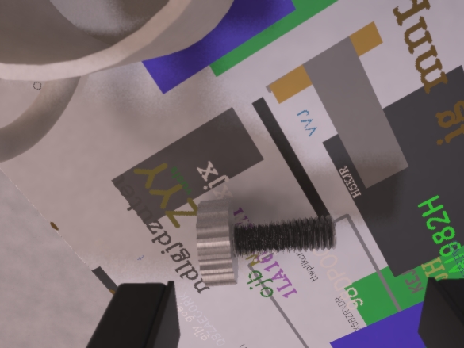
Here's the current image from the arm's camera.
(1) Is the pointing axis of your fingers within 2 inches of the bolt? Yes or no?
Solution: yes
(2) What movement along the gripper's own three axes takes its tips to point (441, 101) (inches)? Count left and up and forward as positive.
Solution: [-2.8, 1.7, 3.3]
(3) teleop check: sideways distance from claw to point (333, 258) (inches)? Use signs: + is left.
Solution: -1.2
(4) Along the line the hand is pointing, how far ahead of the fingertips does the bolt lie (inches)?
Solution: 2.2
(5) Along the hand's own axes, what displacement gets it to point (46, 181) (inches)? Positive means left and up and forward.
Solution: [4.4, 0.2, 3.2]
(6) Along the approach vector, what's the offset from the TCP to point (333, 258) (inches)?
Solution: 3.2
